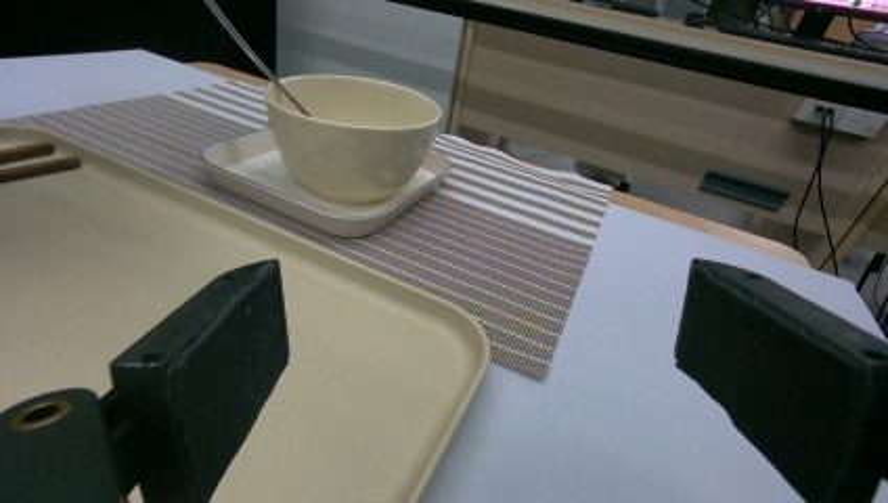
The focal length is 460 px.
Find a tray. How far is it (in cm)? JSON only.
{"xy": [118, 242], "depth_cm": 24.6}
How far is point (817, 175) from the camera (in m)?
1.163
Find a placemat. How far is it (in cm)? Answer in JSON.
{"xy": [491, 244], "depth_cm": 31.5}
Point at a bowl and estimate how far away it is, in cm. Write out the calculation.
Location: (352, 149)
Edges: (275, 139), (432, 139)
Size in pixels = 432 - 275 = 157 px
True size ~ 10.2 cm
Distance = focal length * true size / size in pixels = 460 * 10.2 / 157 = 29.9 cm
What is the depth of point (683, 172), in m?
1.316
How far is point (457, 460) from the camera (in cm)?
17.3
